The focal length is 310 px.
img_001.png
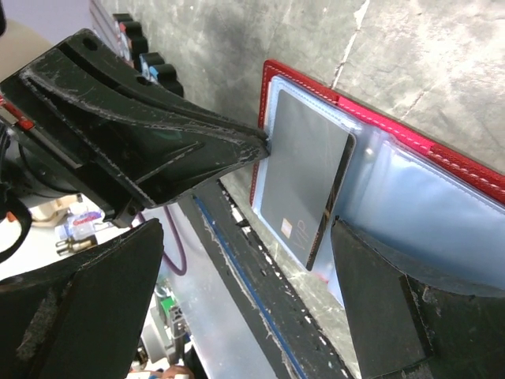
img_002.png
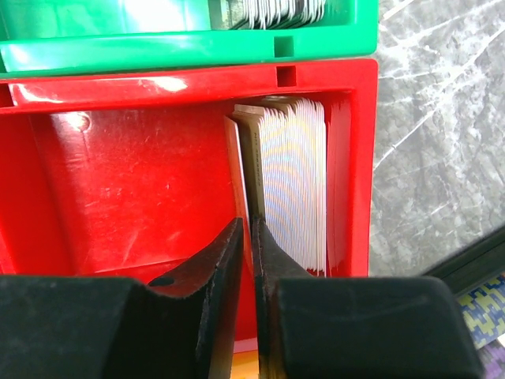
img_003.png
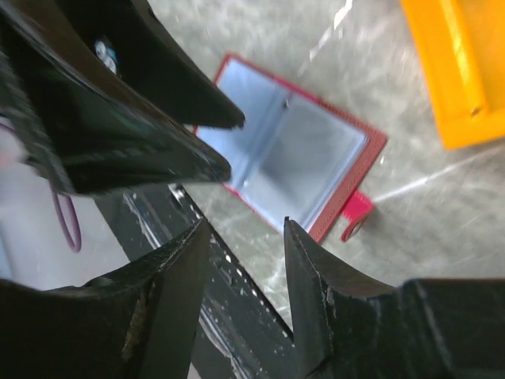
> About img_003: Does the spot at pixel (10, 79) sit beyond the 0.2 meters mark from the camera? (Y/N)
N
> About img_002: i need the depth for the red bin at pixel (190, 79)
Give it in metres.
0.101
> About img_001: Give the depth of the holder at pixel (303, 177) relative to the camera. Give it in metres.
0.162
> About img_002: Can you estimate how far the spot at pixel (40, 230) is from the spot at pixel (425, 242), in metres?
0.256
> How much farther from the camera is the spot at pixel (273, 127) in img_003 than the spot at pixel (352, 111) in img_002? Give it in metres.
0.132
